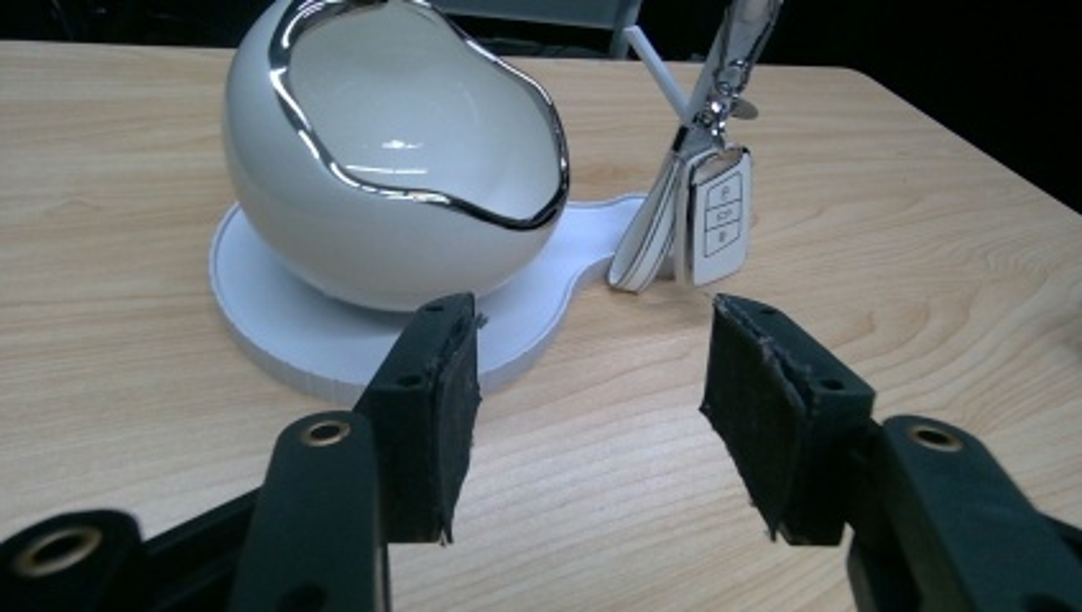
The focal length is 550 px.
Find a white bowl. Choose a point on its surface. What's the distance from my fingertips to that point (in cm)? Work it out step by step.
Where the fingertips would meet: at (591, 338), depth ≈ 11.2 cm
White bowl: at (396, 146), depth ≈ 26.2 cm
Ahead = object depth − fingertip depth = 26.2 − 11.2 = 15.0 cm
Right of the fingertips ≈ -7.8 cm
Down from the fingertips ≈ -8.2 cm
Total distance = √(ahead² + right² + down²) = √(15.0² + (-7.8)² + (-8.2)²) = 18.8 cm
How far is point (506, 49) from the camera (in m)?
2.03
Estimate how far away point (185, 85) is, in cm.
35.4
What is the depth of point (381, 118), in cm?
25.5
